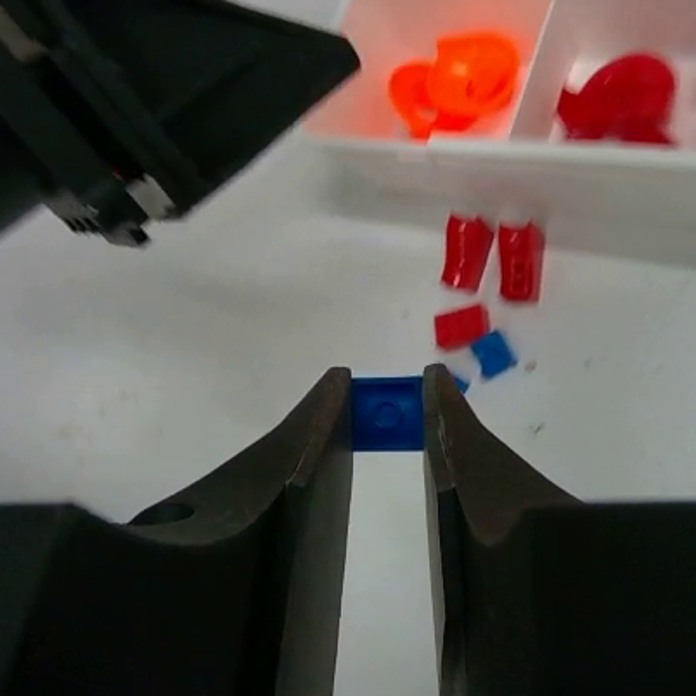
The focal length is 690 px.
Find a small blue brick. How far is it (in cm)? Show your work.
Position in the image: (385, 411)
Edge pixels: (387, 378), (387, 451)
Size in the image = 451 − 378 = 73 px
True size ≈ 1.5 cm
Depth = focal length × true size ÷ size in the image = 690 × 1.5 ÷ 73 = 14.2 cm
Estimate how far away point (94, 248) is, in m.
0.479
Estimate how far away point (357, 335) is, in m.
0.342
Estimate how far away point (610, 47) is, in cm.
31.6
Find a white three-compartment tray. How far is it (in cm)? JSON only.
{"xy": [634, 206], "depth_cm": 27.8}
